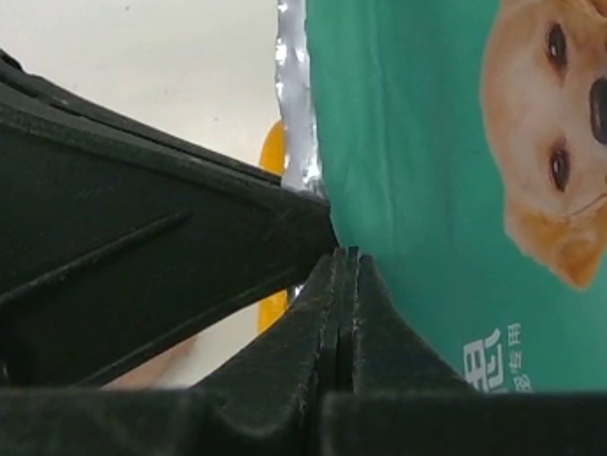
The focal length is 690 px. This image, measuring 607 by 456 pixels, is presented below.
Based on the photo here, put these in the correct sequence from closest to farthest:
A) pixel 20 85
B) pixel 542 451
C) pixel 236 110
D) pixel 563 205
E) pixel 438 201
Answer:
pixel 542 451
pixel 20 85
pixel 438 201
pixel 563 205
pixel 236 110

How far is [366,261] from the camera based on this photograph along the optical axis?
0.141 m

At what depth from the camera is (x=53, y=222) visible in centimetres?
14.2

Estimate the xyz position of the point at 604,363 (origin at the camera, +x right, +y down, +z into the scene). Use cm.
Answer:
(9.5, 4.3, 21.3)

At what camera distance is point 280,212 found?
5.93 inches

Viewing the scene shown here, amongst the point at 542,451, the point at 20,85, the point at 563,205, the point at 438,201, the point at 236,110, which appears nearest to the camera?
the point at 542,451

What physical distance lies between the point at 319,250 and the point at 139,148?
0.044 meters

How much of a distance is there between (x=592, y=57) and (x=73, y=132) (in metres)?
0.163

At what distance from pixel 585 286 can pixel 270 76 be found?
38.2cm

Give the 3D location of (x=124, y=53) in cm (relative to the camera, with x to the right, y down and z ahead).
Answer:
(-15.4, -15.1, 60.4)

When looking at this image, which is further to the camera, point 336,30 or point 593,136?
point 593,136

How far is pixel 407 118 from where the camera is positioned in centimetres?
15.9

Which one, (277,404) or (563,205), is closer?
(277,404)

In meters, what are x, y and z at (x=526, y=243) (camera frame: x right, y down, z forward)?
(0.064, 0.005, 0.193)

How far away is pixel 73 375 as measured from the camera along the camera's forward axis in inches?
5.87

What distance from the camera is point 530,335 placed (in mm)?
192

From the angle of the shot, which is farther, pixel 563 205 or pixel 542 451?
pixel 563 205

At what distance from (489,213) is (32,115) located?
0.372 feet

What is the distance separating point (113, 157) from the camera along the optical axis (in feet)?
0.459

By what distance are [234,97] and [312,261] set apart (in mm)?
425

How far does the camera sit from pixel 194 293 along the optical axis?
0.496ft

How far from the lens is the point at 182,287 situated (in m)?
0.151
